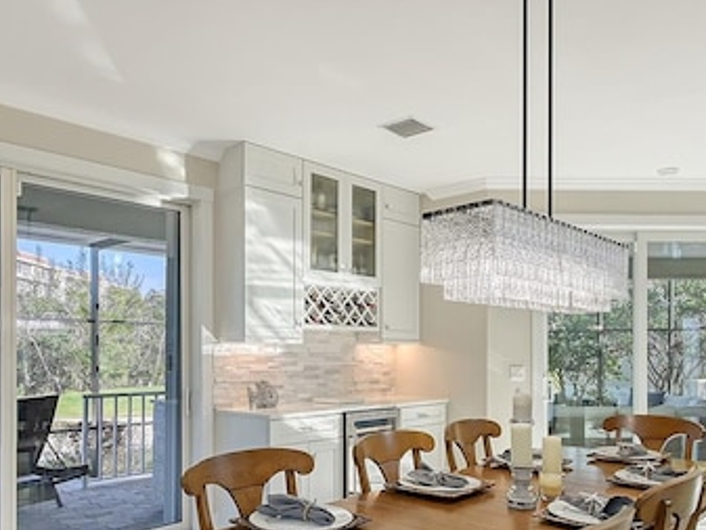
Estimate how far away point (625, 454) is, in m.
3.158
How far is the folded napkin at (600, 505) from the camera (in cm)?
207.6
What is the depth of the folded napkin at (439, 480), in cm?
254.5
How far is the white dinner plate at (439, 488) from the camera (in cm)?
243.8
